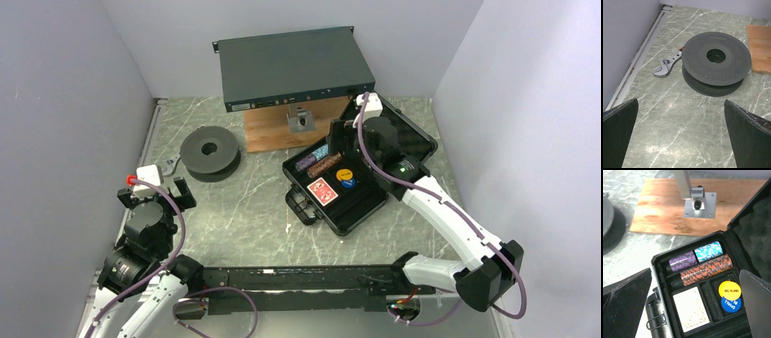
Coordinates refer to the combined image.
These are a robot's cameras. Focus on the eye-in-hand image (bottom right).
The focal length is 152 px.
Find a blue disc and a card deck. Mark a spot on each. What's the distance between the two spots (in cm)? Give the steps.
Blue disc: at (730, 304), depth ≈ 37.5 cm
Card deck: at (691, 309), depth ≈ 37.3 cm
Gap in the image plane ≈ 9.8 cm
Depth gap = 37.5 - 37.3 = 0.2 cm
Total distance = √(gap in the image plane² + depth gap²) = √(9.8² + 0.2²) = 9.8 cm
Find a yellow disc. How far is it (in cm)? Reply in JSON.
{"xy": [730, 289], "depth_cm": 38.5}
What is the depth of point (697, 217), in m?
0.475
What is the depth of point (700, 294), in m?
0.387
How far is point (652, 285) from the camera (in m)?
0.432
